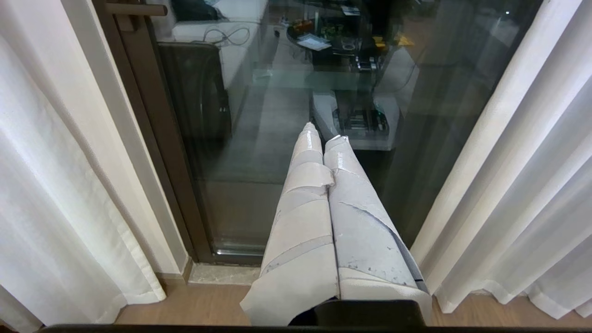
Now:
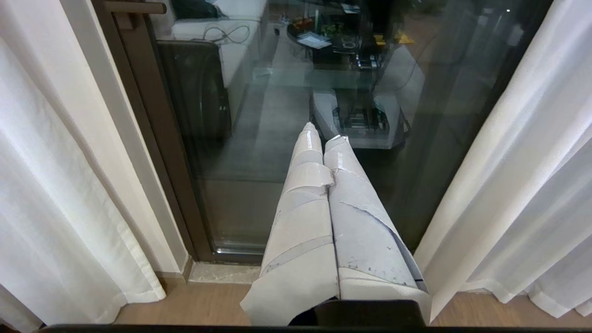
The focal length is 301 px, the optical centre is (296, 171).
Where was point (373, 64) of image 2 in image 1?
[373, 66]
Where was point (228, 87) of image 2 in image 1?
[228, 88]
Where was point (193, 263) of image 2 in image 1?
[193, 265]
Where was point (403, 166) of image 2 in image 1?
[402, 167]
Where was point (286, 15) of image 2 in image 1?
[286, 17]
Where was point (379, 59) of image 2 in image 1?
[378, 61]
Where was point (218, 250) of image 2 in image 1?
[218, 252]
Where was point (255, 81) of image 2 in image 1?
[255, 82]
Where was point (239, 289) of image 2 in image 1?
[239, 290]
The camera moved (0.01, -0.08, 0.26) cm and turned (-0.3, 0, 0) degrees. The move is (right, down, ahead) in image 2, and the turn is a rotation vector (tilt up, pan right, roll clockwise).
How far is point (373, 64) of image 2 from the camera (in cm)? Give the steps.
Match in image 1: (373, 66)
Lens distortion: small
With the camera's turn undone = (373, 66) rotated by (0.3, 0, 0) degrees = (373, 64)
Parallax in x = 373 - 373 = 0 px, too small to triangulate
Depth ≈ 68.8 cm
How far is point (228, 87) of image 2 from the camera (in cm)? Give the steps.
Match in image 1: (228, 88)
Lens distortion: small
With the camera's turn undone = (228, 88) rotated by (0.3, 0, 0) degrees = (228, 86)
Parallax in y = 86 - 87 = -1 px, too small to triangulate
Depth ≈ 75.1 cm
